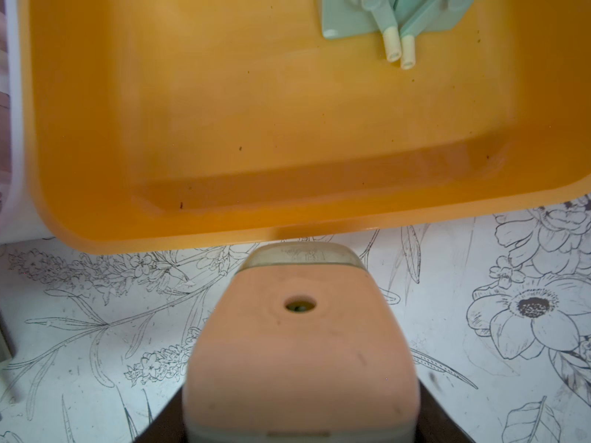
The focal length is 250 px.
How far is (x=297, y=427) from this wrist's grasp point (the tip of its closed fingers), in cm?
4.5

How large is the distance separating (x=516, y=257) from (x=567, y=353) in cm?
7.7

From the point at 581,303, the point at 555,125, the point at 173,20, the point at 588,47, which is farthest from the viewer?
the point at 173,20

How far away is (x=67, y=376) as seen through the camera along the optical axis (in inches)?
9.31

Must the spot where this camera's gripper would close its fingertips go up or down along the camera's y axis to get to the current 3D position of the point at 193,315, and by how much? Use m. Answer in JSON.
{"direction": "down", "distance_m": 0.028}

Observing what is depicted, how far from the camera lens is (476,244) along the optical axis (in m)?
0.198

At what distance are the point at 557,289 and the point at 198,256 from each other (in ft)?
0.970

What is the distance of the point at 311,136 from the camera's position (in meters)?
0.210

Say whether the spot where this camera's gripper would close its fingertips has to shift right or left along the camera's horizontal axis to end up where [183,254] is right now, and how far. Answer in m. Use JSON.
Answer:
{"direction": "left", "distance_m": 0.104}

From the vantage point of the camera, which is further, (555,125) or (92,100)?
(92,100)

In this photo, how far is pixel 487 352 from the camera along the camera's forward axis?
19.5cm

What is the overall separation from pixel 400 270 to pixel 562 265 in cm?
12.5

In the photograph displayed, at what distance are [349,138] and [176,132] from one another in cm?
15.4

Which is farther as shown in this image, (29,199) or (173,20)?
(173,20)

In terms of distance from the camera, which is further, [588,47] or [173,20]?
[173,20]

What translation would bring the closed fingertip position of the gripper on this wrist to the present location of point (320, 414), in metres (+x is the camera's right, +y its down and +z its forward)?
(0.002, -0.011, -0.043)

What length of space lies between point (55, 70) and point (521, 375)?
0.391 meters

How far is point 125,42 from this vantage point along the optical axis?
8.76 inches

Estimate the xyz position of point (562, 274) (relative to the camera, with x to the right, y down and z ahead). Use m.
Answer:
(0.210, 0.039, 0.190)

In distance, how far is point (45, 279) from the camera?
0.242 m

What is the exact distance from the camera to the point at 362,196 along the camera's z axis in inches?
8.01

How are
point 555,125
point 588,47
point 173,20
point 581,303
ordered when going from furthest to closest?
point 173,20, point 581,303, point 555,125, point 588,47

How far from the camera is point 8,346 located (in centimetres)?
24.3

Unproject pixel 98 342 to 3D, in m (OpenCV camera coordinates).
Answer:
(-0.179, 0.103, 0.234)

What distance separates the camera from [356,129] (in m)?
0.205

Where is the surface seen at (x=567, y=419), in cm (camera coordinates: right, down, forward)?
(20.8, 14.1, 18.7)
